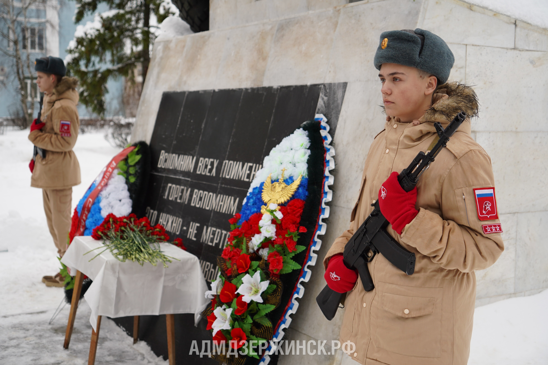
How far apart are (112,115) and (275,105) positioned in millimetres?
23463

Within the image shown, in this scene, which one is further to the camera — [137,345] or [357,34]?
[137,345]

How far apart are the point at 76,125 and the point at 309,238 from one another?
11.4 ft

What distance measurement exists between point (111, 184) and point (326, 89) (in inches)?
92.3

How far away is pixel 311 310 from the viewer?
288 centimetres

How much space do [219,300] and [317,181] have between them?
0.97m

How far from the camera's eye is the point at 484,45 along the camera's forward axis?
2.94 meters

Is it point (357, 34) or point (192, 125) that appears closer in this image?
point (357, 34)

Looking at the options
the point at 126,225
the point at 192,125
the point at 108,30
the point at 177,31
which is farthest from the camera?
the point at 108,30

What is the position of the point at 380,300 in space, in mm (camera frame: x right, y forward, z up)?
(405, 1736, -451)

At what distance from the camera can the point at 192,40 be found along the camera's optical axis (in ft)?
15.7

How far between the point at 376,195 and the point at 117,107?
26050 mm

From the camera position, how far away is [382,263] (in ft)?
5.81

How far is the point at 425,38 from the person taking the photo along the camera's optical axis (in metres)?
1.75

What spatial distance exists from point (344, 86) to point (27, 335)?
3.33 metres

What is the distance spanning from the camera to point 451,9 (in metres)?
2.74

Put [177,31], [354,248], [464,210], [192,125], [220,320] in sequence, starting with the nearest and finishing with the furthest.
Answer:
[464,210], [354,248], [220,320], [192,125], [177,31]

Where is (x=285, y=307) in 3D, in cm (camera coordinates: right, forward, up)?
(7, 277, -76)

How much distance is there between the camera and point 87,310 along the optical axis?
4523 mm

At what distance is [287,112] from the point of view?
347 centimetres

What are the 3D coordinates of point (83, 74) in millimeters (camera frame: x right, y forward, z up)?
(-5116, 12234, 2899)

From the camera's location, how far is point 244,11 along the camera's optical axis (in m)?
4.53

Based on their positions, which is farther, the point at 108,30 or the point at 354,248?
the point at 108,30
